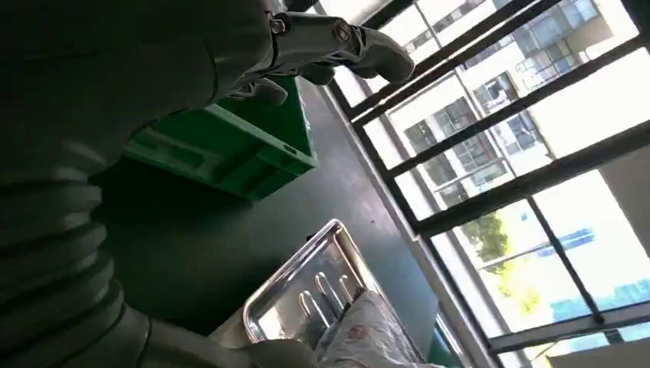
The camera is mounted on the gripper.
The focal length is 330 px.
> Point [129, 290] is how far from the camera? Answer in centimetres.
26.3 centimetres
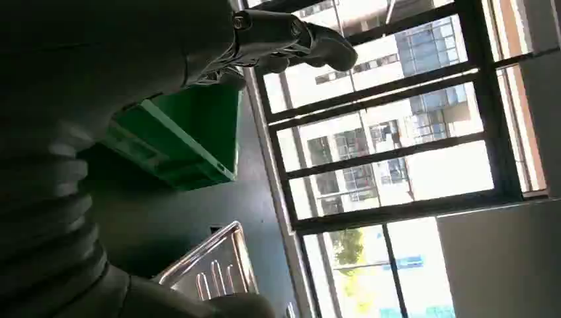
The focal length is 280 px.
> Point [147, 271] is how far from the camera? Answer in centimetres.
39.2 centimetres
